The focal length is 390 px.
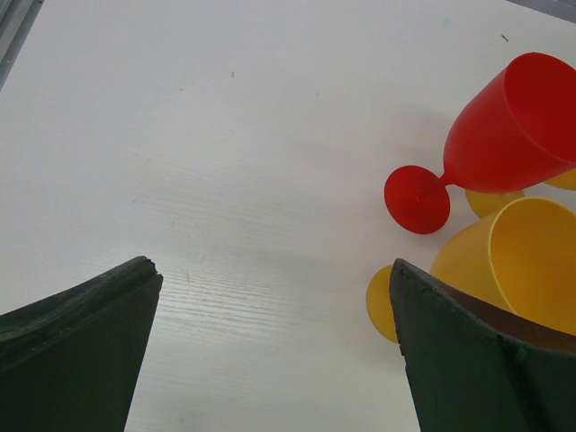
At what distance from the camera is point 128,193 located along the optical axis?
34.0 cm

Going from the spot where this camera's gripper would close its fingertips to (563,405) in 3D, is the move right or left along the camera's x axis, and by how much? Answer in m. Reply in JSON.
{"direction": "right", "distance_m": 0.046}

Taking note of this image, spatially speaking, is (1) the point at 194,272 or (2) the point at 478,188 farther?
(1) the point at 194,272

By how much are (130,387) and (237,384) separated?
20.5 centimetres

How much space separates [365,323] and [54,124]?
33.1cm

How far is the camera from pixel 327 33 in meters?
0.448

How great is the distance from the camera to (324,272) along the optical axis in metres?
0.357

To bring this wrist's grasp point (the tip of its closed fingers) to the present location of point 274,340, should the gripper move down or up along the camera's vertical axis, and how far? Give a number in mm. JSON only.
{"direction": "down", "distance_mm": 87}

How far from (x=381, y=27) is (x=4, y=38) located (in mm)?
404

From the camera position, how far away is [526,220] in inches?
9.44

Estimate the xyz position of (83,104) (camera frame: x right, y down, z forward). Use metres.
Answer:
(-0.189, -0.102, 0.357)

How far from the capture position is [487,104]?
25.8 centimetres

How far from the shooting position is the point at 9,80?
34.9cm

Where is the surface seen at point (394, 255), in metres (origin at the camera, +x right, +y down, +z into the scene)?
(0.103, 0.038, 0.379)

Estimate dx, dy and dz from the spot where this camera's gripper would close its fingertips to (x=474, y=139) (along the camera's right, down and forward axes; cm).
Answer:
(13.5, -7.0, 12.0)

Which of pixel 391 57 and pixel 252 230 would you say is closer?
pixel 252 230

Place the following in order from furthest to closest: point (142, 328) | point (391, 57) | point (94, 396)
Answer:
point (391, 57) → point (142, 328) → point (94, 396)

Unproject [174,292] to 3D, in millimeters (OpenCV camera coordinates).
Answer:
(-95, 63, 323)

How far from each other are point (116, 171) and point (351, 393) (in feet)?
0.922

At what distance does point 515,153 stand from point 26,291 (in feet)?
1.201

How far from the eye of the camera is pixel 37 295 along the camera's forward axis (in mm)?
299

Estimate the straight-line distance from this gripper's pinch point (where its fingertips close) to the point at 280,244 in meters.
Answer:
0.207

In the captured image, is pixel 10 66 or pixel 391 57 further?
pixel 391 57

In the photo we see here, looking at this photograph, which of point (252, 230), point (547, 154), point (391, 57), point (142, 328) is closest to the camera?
point (142, 328)

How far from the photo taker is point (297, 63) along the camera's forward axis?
1.394 ft

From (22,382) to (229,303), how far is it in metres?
0.261

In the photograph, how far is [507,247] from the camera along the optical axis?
261mm
